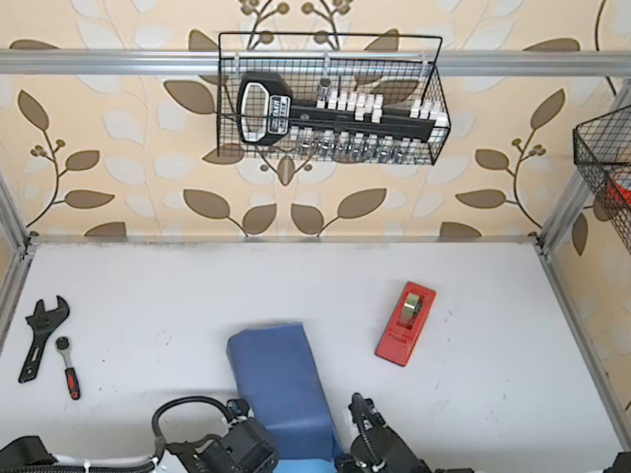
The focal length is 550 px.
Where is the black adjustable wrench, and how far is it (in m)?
(41, 322), 1.073 m
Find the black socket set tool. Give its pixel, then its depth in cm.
(335, 125), 86.8 cm
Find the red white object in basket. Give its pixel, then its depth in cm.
(622, 189), 81.5 cm
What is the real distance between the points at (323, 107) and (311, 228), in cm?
42.9
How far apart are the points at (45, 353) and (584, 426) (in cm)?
97.4
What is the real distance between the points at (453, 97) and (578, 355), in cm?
53.1
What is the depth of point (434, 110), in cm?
82.9
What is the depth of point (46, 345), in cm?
105.5
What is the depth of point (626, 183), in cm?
89.6
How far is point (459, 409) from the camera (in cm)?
96.8
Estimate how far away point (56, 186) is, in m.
1.161
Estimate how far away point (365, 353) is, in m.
1.043
